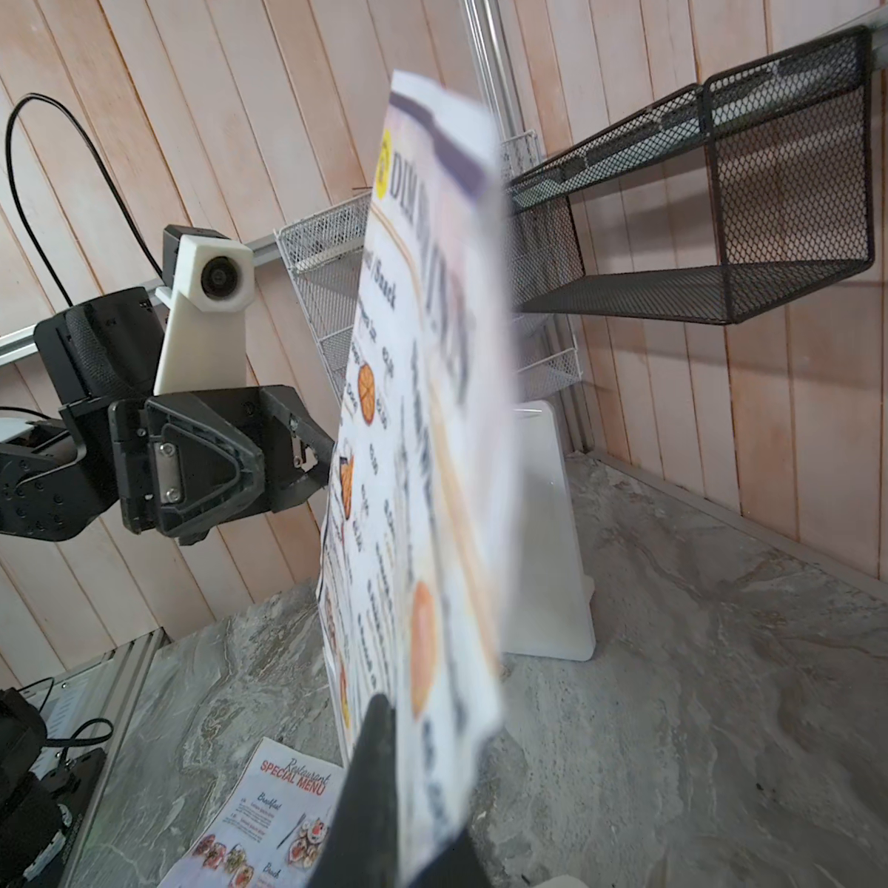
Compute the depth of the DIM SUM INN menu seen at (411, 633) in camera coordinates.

around 8.2cm

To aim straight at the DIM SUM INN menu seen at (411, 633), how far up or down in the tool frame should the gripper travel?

up: 2.4cm

